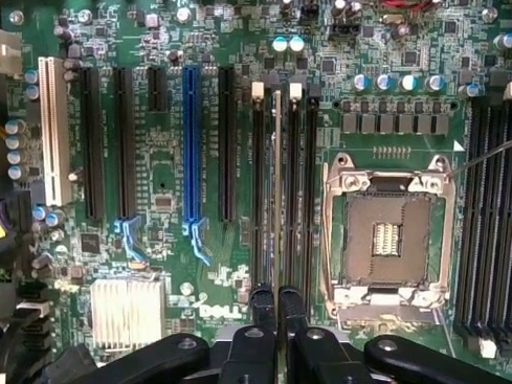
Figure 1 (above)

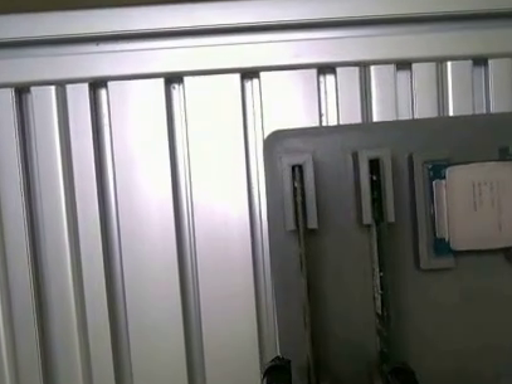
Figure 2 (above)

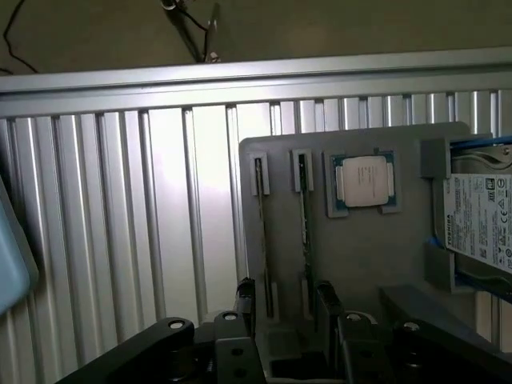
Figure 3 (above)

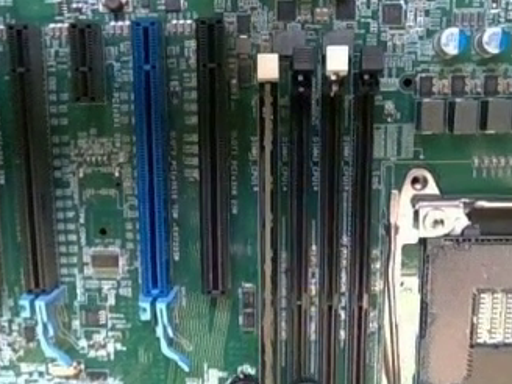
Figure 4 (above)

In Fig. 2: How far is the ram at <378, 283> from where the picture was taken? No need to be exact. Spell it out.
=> Twenty-four centimetres
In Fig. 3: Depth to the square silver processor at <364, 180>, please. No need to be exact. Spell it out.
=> Twenty-seven centimetres
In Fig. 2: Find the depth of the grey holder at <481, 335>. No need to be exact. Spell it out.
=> Twenty-four centimetres
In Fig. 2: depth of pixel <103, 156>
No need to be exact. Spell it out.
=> Twenty-seven centimetres
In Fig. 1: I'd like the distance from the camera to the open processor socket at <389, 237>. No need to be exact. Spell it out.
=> Twenty-five centimetres
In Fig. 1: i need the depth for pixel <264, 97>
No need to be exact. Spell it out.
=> Twenty-three centimetres
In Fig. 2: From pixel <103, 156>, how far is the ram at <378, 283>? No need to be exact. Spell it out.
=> Sixteen centimetres
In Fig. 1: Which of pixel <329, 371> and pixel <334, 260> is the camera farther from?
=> Pixel <334, 260>
